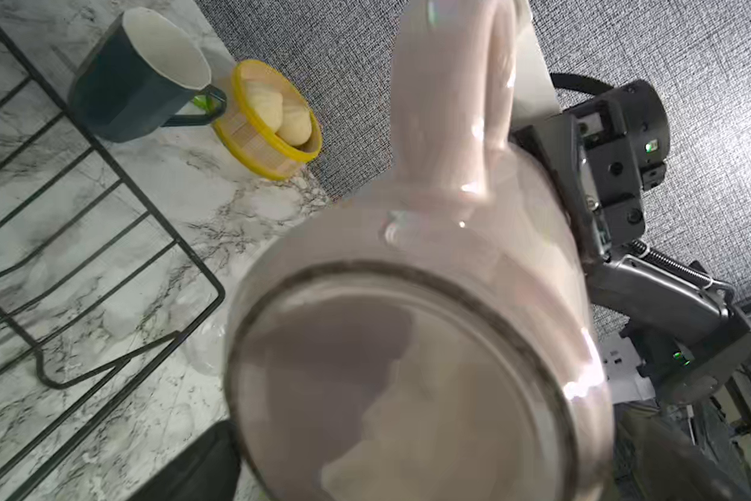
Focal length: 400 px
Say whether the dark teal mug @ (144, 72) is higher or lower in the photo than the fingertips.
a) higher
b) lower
a
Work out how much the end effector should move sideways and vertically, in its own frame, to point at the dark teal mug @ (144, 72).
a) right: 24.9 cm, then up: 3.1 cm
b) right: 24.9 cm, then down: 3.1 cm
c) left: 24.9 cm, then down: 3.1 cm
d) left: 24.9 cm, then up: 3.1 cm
d
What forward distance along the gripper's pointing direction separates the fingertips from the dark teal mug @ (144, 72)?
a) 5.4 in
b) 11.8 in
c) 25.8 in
b
